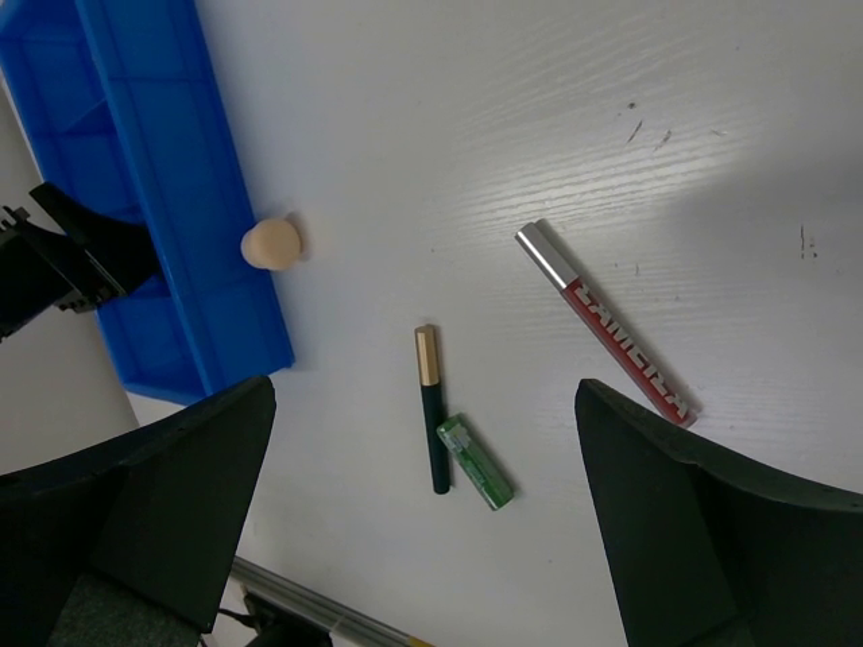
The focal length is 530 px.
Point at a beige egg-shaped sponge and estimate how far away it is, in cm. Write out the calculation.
Position in the image: (273, 243)
Opposite edges: (243, 244), (301, 244)
Apparent size = 301 - 243 = 58 px
Physical size ~ 4.3 cm
Depth = focal length * physical size / apparent size = 530 * 4.3 / 58 = 39.3 cm
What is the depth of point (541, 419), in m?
0.327
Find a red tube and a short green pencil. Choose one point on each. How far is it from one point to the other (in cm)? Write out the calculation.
Red tube: at (608, 344), depth ~ 27.2 cm
Short green pencil: at (475, 461), depth ~ 35.8 cm
Difference across the image ~ 10.5 cm
Depth difference = 35.8 - 27.2 = 8.6 cm
Distance = sqrt(difference across the image**2 + depth difference**2) = sqrt(10.5**2 + 8.6**2) = 13.6 cm
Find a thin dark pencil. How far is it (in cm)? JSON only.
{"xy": [432, 409], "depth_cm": 37.0}
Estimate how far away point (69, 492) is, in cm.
7.1
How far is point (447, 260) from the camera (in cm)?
33.4
